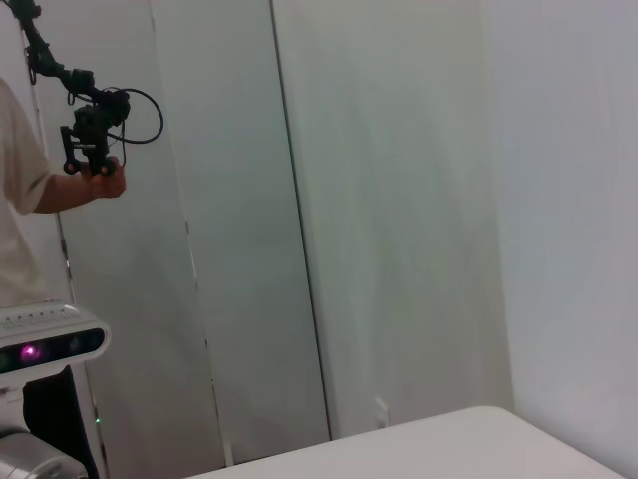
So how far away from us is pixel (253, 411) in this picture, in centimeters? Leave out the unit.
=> 176.0
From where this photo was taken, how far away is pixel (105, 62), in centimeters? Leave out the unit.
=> 162.7
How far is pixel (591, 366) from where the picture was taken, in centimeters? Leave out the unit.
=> 61.6
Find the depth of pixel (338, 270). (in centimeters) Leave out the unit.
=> 148.1
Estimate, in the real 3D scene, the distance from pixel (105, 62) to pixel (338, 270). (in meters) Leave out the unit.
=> 0.841
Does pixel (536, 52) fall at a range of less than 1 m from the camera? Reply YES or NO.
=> YES
